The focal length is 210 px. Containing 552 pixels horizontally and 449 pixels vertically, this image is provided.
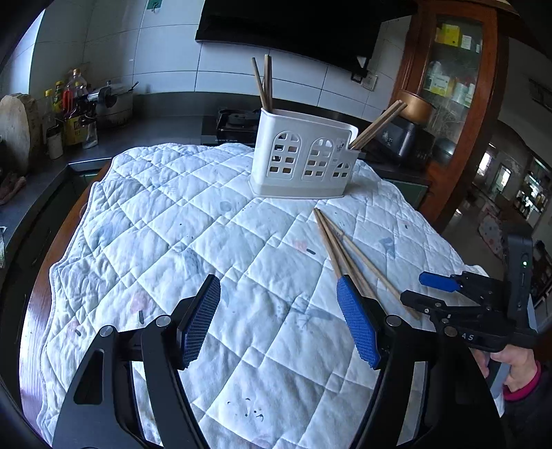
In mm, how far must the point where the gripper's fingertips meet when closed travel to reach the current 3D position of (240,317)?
91

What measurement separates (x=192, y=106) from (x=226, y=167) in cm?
68.2

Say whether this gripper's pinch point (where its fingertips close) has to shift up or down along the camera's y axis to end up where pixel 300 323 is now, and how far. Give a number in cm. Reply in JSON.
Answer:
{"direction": "down", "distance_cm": 6.6}

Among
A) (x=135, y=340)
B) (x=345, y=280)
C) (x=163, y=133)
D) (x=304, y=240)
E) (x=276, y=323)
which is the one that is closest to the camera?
(x=135, y=340)

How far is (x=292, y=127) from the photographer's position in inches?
11.75

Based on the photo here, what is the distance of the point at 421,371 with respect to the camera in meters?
0.159

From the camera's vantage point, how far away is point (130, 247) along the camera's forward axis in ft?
0.730

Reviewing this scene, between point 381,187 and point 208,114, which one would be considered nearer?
point 381,187

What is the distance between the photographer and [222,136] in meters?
0.649

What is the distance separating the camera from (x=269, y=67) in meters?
0.285

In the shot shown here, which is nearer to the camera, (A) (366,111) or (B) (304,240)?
(B) (304,240)

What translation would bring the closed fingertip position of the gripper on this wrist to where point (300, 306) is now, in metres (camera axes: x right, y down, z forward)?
(0.023, 0.054, 0.085)

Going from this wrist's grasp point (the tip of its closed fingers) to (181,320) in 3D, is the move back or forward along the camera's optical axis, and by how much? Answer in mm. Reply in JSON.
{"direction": "back", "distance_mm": 57}

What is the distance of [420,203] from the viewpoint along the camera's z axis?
3.365 feet

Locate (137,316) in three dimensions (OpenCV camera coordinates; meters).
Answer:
(-0.138, 0.091, 0.161)

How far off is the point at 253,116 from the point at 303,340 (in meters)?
0.835

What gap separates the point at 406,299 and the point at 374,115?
135.7 centimetres

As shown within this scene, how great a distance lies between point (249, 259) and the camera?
253 millimetres

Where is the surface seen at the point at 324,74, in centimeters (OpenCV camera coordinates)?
(25.0, -81.4, 93.5)

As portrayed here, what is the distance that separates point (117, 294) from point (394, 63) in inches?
64.64

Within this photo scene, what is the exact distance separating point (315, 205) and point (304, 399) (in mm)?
314

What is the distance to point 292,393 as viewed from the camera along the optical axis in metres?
0.138

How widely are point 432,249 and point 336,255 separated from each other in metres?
0.249

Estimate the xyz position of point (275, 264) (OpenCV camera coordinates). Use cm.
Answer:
(-0.3, 4.9, 25.6)

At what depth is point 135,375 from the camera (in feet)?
0.381

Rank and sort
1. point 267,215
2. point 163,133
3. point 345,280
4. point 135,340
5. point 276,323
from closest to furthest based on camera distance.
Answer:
point 135,340
point 345,280
point 276,323
point 267,215
point 163,133

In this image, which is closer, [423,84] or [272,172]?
[272,172]
